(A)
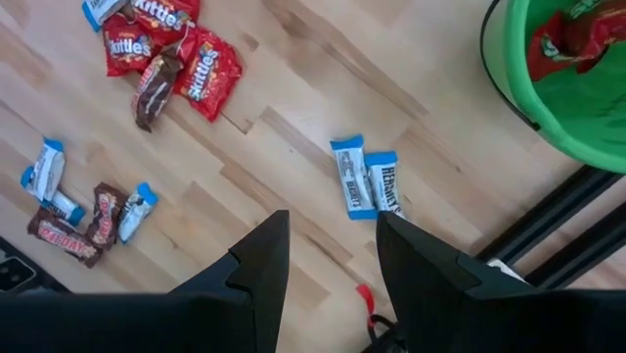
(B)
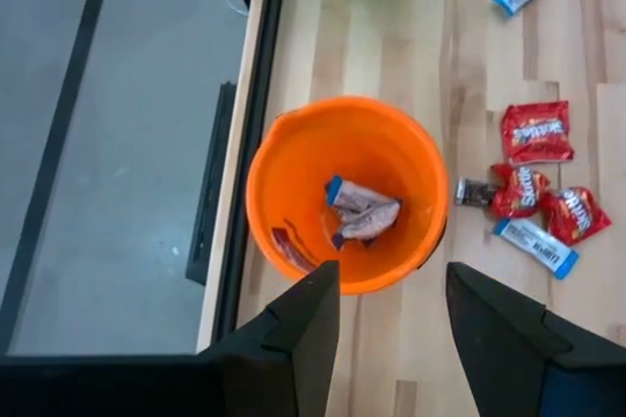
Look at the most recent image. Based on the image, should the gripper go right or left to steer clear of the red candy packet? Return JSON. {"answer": "left"}
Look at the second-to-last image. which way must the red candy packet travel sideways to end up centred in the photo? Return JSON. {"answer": "right"}
